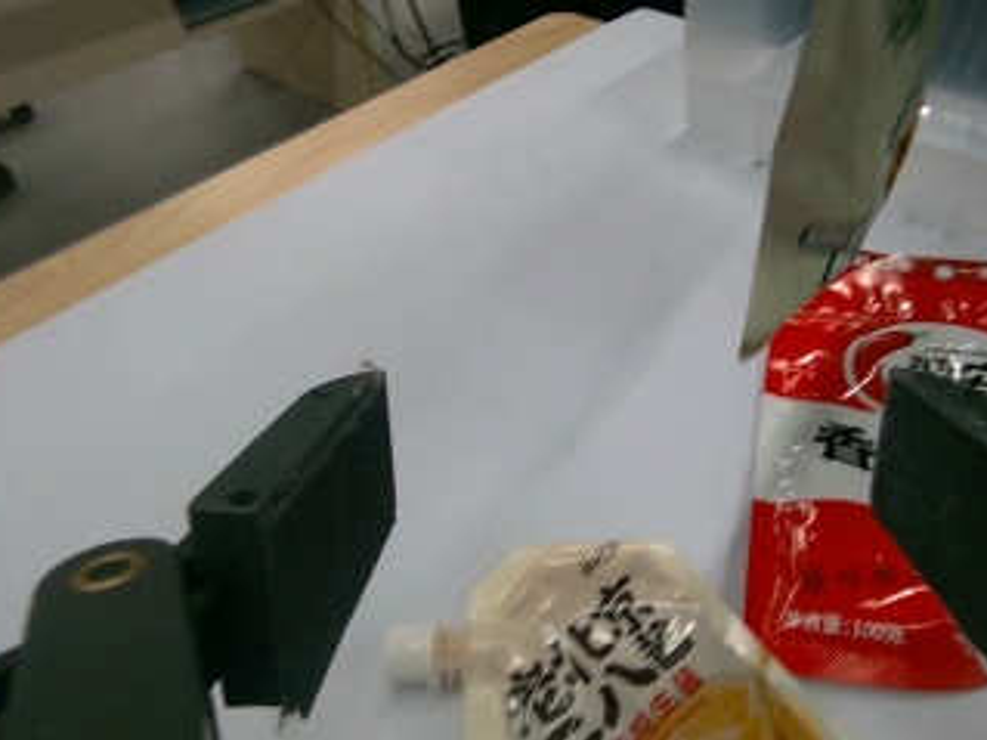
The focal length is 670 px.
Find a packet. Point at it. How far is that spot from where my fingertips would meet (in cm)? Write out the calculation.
Where the fingertips would meet: at (621, 416), depth ≈ 11.4 cm
Packet: at (601, 651), depth ≈ 21.7 cm
Ahead = object depth - fingertip depth = 21.7 - 11.4 = 10.3 cm
Right of the fingertips ≈ 0.3 cm
Down from the fingertips ≈ 8.3 cm
Straight-line distance = sqrt(ahead^2 + right^2 + down^2) = sqrt(10.3^2 + 0.3^2 + 8.3^2) = 13.2 cm
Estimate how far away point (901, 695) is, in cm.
21.6
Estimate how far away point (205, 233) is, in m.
0.42
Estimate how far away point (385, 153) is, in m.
0.44
